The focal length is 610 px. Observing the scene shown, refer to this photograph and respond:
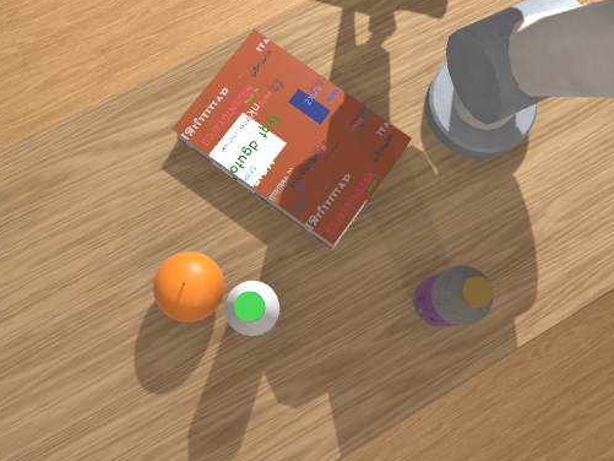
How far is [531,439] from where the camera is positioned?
1.505 meters

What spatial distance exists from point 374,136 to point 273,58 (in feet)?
0.532

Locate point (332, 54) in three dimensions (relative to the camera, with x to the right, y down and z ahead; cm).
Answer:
(3.5, -23.5, 80.8)

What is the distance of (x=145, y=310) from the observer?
2.444 feet

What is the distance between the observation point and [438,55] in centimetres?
81.2

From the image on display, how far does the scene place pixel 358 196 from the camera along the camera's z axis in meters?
0.740

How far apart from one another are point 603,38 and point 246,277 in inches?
18.47

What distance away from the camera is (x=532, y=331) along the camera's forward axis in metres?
0.753

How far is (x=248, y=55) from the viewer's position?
2.517ft

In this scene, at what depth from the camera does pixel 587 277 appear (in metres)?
0.767

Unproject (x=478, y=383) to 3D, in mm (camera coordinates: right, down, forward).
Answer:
(427, 378, 1525)

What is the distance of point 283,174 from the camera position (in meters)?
0.742

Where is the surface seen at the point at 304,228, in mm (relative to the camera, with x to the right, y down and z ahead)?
(-3, -3, 766)

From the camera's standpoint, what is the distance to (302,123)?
2.474ft
